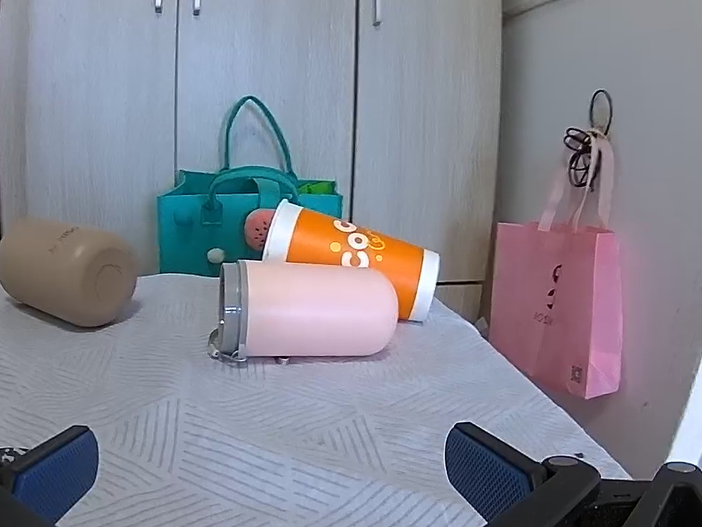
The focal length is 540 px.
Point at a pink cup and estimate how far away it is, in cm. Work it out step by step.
Pixel: (276, 310)
Edges: (219, 310), (397, 310)
Span in the image = 397 − 219 = 178 px
Real span ≈ 11.2 cm
Distance = focal length × real span / span in the image = 540 × 11.2 / 178 = 34.0 cm
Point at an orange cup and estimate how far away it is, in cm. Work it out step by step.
Pixel: (300, 234)
Edges: (268, 233), (434, 291)
Span in the image = √((434 − 268)² + (291 − 233)²) = 176 px
Real span ≈ 13.3 cm
Distance = focal length × real span / span in the image = 540 × 13.3 / 176 = 40.8 cm
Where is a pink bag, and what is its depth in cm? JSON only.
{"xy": [554, 323], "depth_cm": 81.6}
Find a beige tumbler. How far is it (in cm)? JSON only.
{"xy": [78, 274], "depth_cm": 34.5}
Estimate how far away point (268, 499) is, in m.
0.208
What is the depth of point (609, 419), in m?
0.749
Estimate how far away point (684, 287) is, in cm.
59.1
